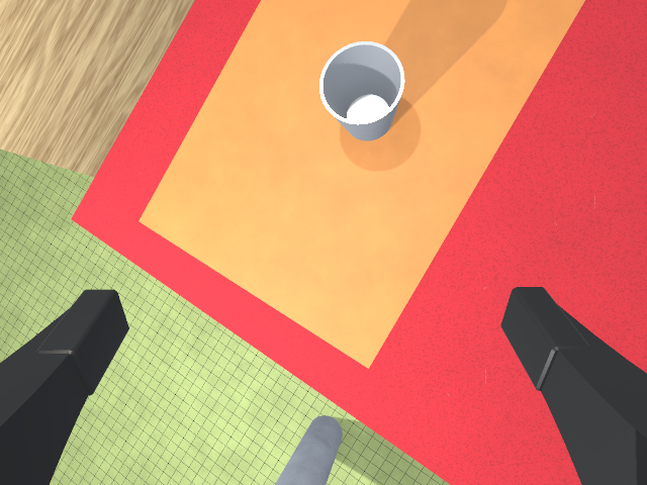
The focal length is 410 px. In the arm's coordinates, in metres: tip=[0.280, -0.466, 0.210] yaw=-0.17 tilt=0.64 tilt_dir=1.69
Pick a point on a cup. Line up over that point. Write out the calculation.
Cup: at (363, 88)
Going straight down, the gripper lands at: (379, 279)
Error right in the image ≈ -0.014 m
Error up in the image ≈ 0.189 m
Image right, in the arm's axes = (cos(yaw), sin(yaw)) = (cos(-0.17), sin(-0.17)) = (0.986, -0.169)
Image up, in the arm's axes = (-sin(yaw), cos(yaw)) = (0.169, 0.986)
Move = error right × image right + error up × image up = -0.014 × (0.986, -0.169) + 0.189 × (0.169, 0.986) = (0.018, 0.189) m
New position = tip + move = (0.280, -0.466) + (0.018, 0.189) = (0.298, -0.277) m
Length of the move = √(0.018² + 0.189²) = 0.190 m
Lined up before the move (within 0.02 m)? 0.190 ≥ 0.02, so no
